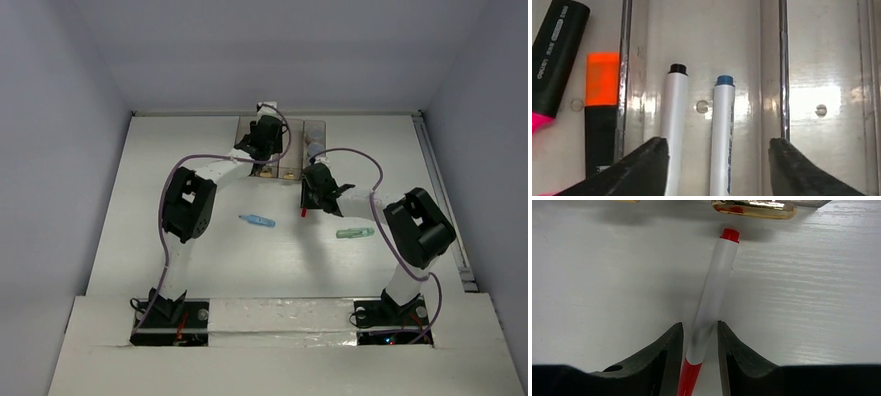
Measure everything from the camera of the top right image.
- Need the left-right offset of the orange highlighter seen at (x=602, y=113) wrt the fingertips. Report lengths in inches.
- 2.7 inches to the left
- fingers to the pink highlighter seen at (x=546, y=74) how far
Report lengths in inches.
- 5.1 inches
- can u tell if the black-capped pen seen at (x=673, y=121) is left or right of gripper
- Left
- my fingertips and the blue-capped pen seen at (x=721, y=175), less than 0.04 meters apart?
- Nope
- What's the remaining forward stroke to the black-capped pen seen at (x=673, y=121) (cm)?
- 5.3 centimeters
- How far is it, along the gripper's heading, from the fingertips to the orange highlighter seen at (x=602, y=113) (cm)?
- 5.1 centimeters
